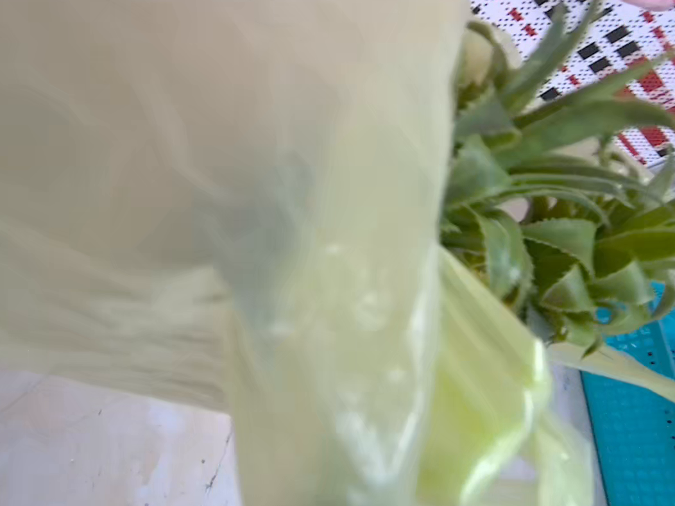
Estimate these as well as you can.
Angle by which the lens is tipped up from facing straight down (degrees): 44
